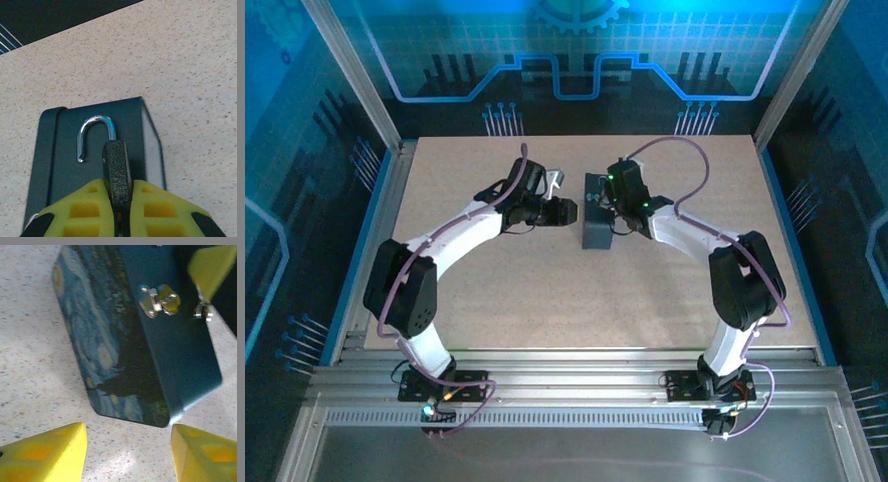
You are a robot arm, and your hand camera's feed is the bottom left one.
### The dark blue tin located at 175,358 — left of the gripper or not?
No.

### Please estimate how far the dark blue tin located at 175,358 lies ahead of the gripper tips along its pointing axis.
2.2 inches.

